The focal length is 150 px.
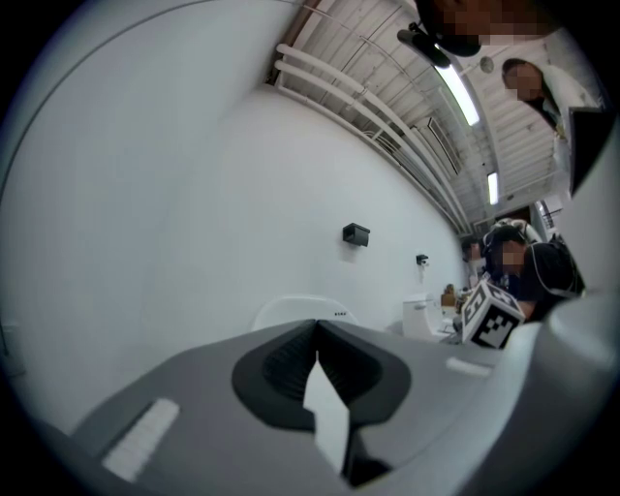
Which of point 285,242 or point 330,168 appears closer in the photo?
point 285,242

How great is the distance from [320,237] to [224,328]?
0.70 meters

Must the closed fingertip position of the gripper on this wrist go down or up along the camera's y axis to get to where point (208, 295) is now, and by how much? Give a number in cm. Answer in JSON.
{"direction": "down", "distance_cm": 15.8}

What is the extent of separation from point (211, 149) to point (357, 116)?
169.9 cm

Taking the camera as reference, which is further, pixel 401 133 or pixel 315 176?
pixel 401 133

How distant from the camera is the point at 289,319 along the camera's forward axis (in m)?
0.42

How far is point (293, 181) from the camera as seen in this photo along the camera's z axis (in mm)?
871

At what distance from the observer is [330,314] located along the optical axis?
48.6 centimetres

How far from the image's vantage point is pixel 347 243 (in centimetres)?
97.6

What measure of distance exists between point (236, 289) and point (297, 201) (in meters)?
0.59

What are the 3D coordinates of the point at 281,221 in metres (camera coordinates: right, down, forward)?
(-0.163, -0.146, 0.783)

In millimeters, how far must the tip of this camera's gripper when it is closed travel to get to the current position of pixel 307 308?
384

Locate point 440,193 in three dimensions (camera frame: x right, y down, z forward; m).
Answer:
(2.292, -0.974, 2.008)

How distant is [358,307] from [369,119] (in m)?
2.06

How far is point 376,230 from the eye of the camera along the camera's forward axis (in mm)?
1160

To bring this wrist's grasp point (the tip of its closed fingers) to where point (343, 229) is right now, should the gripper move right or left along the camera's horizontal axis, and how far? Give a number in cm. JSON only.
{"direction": "right", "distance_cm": 21.3}

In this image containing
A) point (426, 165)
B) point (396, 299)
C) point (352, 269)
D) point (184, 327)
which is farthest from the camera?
point (426, 165)

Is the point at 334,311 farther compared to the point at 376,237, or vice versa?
the point at 376,237

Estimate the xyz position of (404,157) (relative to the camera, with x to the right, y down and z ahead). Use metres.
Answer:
(1.285, -1.252, 1.625)

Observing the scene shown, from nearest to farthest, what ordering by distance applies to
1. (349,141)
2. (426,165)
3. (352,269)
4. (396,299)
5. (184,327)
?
(184,327), (352,269), (396,299), (349,141), (426,165)

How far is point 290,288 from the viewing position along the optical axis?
0.73 m

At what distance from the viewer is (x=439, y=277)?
1713 millimetres

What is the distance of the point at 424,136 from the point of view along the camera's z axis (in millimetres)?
1322

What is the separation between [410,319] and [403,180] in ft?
5.65

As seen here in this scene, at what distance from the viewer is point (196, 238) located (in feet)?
1.86

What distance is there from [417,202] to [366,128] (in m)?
1.21

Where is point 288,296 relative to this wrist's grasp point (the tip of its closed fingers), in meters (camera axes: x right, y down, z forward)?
(-0.082, 0.106, 0.348)
